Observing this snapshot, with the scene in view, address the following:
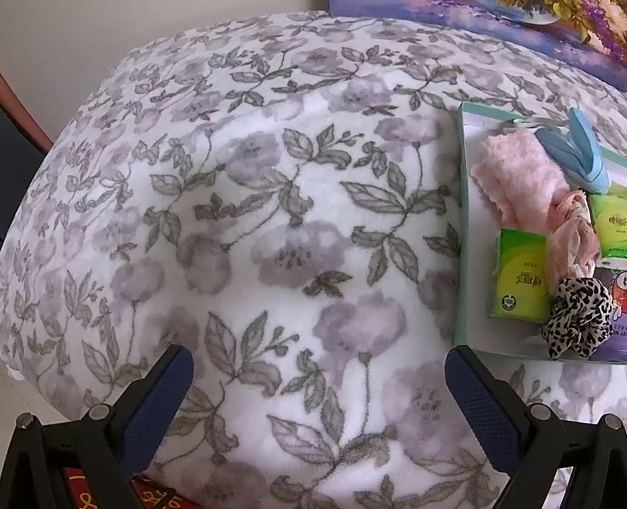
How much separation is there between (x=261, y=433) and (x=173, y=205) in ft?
0.74

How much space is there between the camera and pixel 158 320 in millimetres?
235

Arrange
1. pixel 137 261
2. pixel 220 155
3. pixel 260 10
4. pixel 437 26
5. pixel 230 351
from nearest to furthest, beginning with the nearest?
1. pixel 230 351
2. pixel 137 261
3. pixel 220 155
4. pixel 437 26
5. pixel 260 10

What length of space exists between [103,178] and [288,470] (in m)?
0.40

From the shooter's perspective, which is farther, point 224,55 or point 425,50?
point 224,55

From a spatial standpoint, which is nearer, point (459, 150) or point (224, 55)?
point (459, 150)

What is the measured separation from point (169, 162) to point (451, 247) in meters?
0.30

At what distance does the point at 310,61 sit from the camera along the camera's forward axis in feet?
1.15

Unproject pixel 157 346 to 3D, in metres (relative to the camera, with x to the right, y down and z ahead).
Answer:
(-0.133, 0.077, 0.226)

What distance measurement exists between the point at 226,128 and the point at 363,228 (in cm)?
18.5

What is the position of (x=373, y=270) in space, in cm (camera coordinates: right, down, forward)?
(4.5, 1.2, 22.6)

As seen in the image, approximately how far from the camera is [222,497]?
0.555 ft

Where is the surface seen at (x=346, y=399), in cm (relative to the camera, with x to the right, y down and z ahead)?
(2.3, 10.0, 19.2)

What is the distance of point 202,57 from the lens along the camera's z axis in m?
0.41

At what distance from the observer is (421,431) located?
0.17 meters

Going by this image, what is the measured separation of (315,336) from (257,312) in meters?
0.05

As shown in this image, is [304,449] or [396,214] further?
[396,214]

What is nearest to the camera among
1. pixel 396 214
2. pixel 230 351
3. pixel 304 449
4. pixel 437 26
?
pixel 304 449

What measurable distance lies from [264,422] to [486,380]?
0.17 metres

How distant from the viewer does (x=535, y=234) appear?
0.589ft

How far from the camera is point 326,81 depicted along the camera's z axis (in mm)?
324

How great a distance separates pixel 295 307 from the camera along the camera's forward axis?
22.4 centimetres

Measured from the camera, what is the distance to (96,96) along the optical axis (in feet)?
1.48
